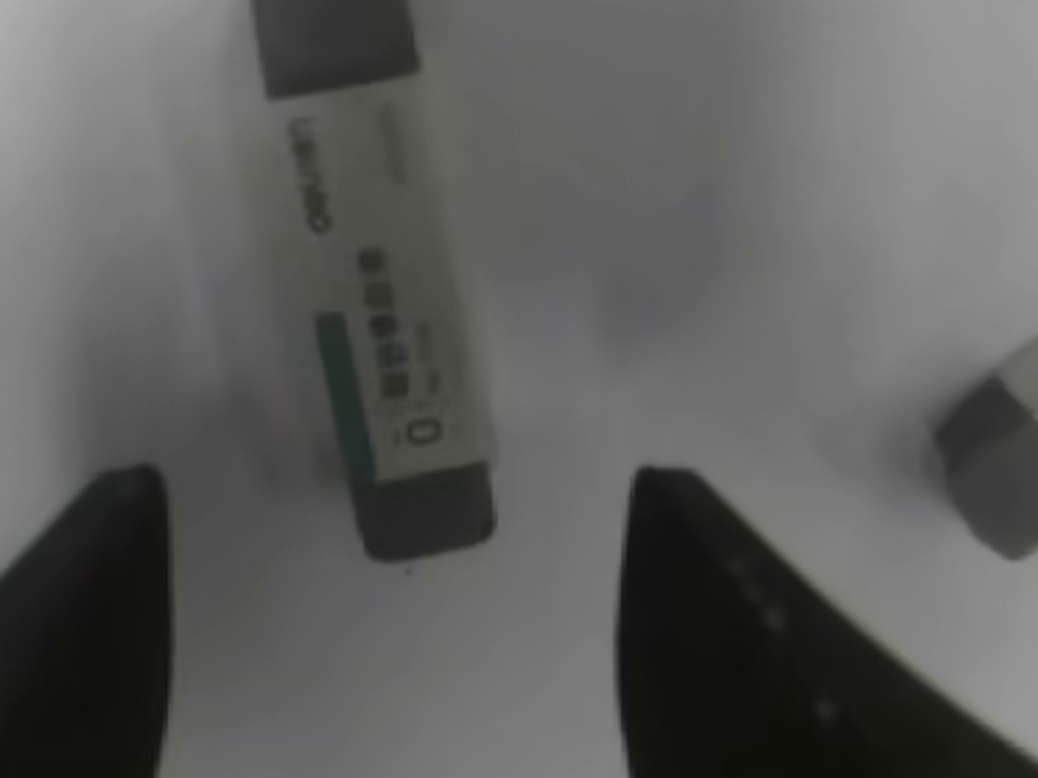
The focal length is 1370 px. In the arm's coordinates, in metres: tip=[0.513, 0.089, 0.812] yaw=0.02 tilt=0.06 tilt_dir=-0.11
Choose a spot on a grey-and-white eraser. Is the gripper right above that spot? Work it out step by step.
Grey-and-white eraser: at (370, 256)
Spot straight below the gripper: (371, 413)
Offset right in the image ≈ -0.001 m
Offset up in the image ≈ 0.018 m
Image right, in the arm's axes = (cos(yaw), sin(yaw)) = (cos(0.02), sin(0.02)) = (1.000, 0.020)
Image up, in the arm's axes = (-sin(yaw), cos(yaw)) = (-0.020, 1.000)
Move = offset right × image right + offset up × image up = -0.001 × (1.000, 0.020) + 0.018 × (-0.020, 1.000) = (-0.001, 0.018) m
Target = tip + move = (0.513, 0.089) + (-0.001, 0.018) = (0.512, 0.107) m
Distance to move = √((-0.001)² + 0.018²) = 0.018 m
Lined up (within 0.02 m)? 0.018 < 0.02, so yes
